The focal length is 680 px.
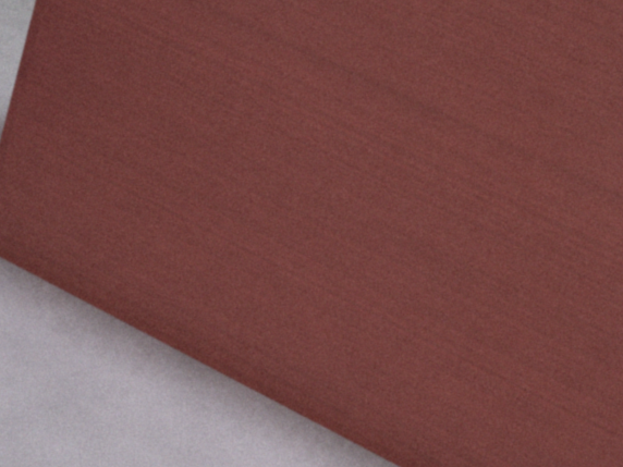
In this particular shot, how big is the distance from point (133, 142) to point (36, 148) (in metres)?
0.064

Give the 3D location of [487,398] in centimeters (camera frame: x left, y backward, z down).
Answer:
(-9.8, -37.8, 9.2)

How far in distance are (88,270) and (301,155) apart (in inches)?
6.14

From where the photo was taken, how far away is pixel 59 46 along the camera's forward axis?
39.0cm

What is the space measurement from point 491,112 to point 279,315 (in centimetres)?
16.3

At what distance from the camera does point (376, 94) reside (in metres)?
0.352

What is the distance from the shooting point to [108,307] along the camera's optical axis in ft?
1.395

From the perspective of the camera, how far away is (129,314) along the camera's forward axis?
423mm

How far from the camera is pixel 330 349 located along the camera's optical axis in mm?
395

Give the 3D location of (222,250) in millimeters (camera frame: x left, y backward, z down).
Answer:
(51, -396, 10)

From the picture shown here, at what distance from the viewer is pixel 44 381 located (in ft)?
1.142

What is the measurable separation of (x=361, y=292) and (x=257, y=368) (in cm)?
8.2

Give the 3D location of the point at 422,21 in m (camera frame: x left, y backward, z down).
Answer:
(-0.055, -0.338, -0.105)

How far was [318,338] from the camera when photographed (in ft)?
1.294

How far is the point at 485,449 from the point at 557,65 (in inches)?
8.36

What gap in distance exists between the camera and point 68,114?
0.399 m

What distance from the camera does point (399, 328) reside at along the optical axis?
38.1 cm
